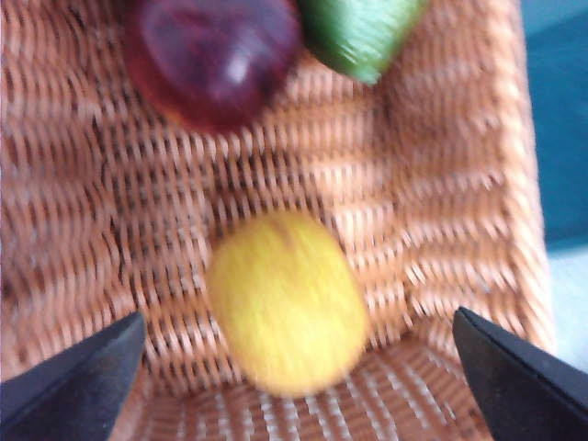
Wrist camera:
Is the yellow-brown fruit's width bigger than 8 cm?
no
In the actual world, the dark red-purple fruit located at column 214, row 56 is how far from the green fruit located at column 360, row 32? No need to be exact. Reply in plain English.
distance from the dark red-purple fruit located at column 214, row 56 to the green fruit located at column 360, row 32 is roughly 6 cm
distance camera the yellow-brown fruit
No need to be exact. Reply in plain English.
The estimated depth of the yellow-brown fruit from the camera is 15 cm.
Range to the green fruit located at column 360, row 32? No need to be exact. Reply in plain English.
Seen from the camera, the green fruit located at column 360, row 32 lies at a depth of 15 cm.
